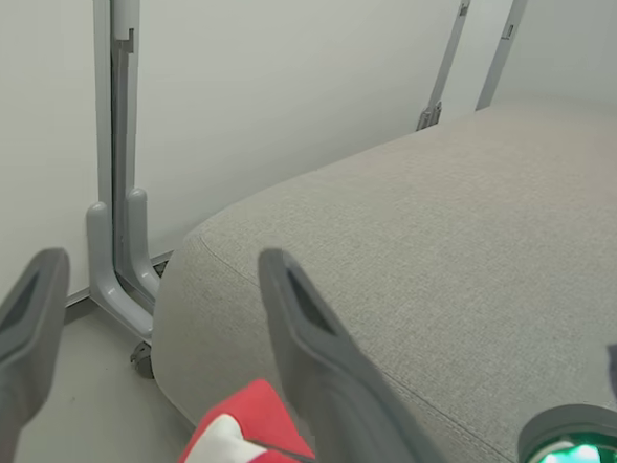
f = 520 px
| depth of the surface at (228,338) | 51.7 centimetres |
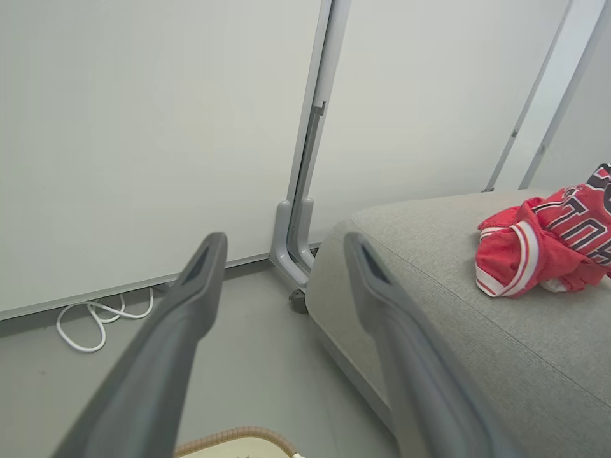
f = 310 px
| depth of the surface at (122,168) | 55.9 centimetres |
